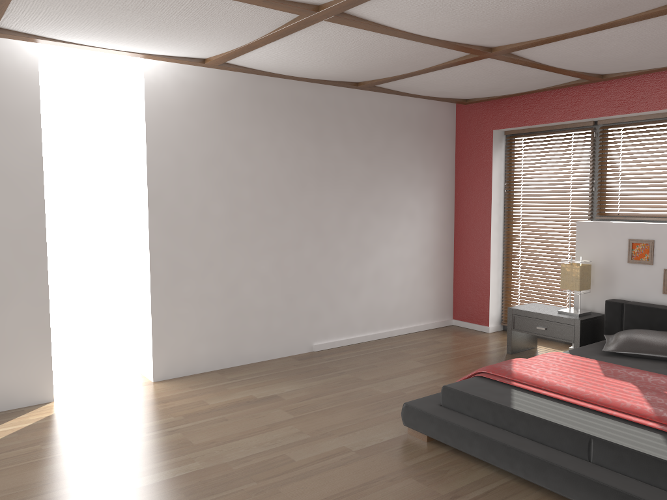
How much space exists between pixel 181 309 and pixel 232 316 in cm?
46

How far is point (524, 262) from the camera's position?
5878 millimetres

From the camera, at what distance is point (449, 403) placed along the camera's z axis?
3.34 metres

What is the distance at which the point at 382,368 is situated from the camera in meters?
4.78

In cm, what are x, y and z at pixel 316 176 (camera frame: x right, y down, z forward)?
(-16, -67, 523)

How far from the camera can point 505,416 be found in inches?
119

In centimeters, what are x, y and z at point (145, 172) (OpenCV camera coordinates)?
(-141, -58, 433)

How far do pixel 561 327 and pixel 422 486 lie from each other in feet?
8.26

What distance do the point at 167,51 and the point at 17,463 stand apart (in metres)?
2.57

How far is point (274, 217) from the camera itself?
4.99 meters

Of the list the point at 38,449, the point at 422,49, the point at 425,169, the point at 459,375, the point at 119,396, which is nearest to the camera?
the point at 38,449

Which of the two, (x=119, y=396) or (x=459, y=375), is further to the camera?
(x=459, y=375)

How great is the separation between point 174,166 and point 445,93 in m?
2.43

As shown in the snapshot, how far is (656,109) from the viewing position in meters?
4.62

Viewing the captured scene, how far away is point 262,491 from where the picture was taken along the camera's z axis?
9.09ft

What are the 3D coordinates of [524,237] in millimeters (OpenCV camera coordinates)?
(1939, -122, 5858)

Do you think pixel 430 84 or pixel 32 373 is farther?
pixel 430 84

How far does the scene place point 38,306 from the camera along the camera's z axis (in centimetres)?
393

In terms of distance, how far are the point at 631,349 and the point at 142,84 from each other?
396cm

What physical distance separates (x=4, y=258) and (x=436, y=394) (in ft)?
9.62

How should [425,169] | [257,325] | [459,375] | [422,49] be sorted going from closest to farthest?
[422,49] < [459,375] < [257,325] < [425,169]

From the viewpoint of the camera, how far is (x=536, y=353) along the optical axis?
207 inches

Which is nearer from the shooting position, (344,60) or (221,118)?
(344,60)
